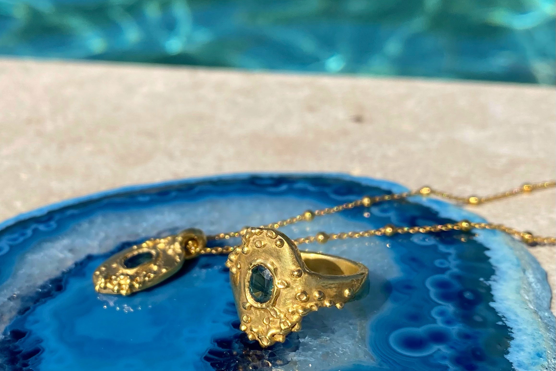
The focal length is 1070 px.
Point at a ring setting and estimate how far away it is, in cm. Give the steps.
Pixel: (286, 283)
Edges: (231, 286), (366, 279)
Apparent size = √((366 - 231)² + (286 - 279)²) = 135 px
True size ≈ 2.2 cm
Distance = focal length × true size / apparent size = 1070 × 2.2 / 135 = 17.4 cm
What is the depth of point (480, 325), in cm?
18.0
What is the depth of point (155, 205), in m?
0.22
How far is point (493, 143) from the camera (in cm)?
25.2
